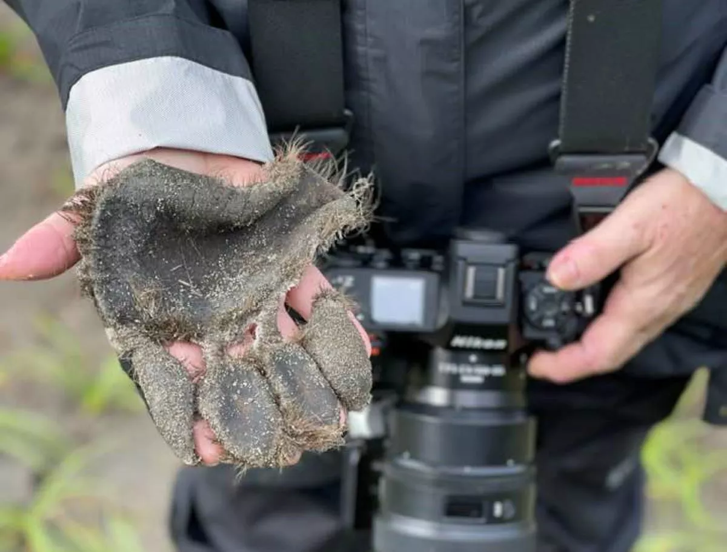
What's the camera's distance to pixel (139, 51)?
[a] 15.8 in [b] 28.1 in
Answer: b
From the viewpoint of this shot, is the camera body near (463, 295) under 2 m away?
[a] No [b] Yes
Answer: b
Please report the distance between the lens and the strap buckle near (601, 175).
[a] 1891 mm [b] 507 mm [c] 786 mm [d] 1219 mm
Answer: c
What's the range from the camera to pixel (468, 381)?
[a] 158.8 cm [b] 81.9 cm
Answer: b
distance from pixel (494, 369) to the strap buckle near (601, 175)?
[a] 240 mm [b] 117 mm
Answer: b
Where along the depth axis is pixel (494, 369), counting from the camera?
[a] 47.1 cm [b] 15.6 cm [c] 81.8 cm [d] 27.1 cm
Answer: c
